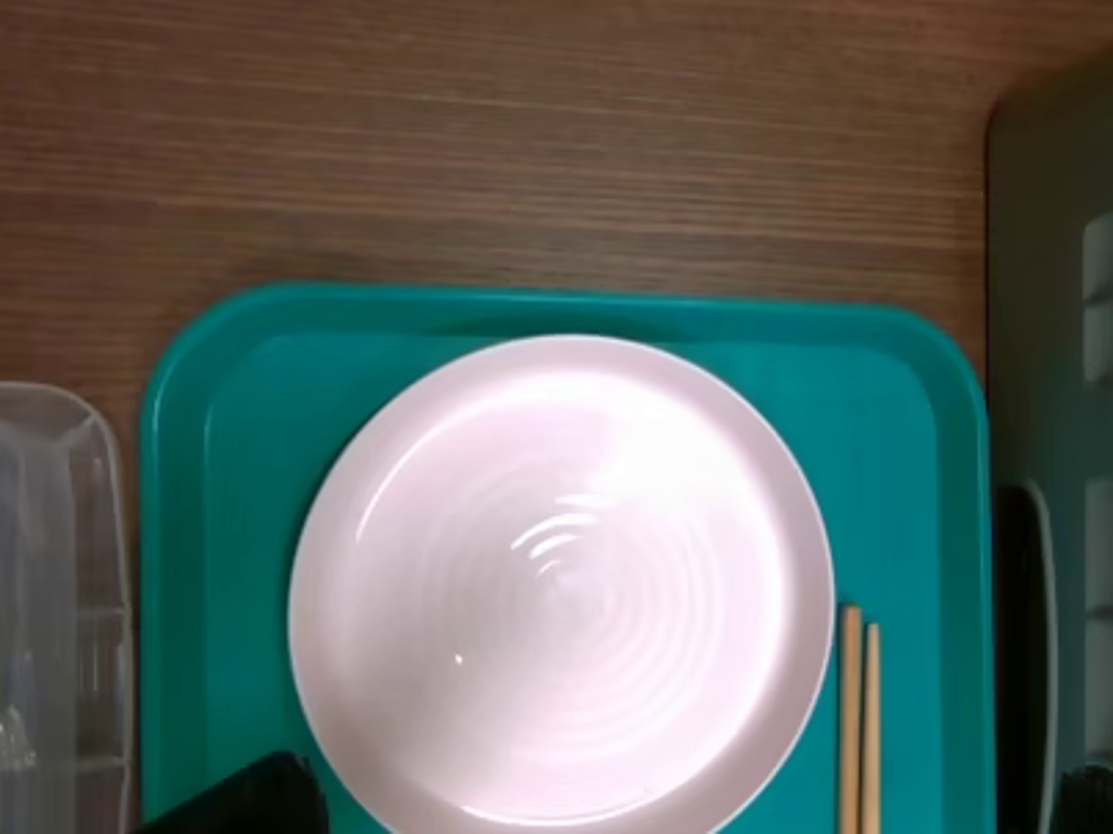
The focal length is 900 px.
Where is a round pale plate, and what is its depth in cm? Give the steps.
Location: (562, 592)
Edge pixels: (291, 610), (832, 610)
Span in pixels = 832 - 291 = 541 px
Real span: about 18.5 cm
Distance from the camera = focal length * real span / span in pixels = 900 * 18.5 / 541 = 30.8 cm
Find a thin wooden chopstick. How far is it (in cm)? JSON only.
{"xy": [849, 614], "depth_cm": 35.0}
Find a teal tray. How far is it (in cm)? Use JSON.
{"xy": [305, 354], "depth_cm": 29.9}
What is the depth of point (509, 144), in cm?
32.2
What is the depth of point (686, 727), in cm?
32.9
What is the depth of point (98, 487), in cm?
27.5
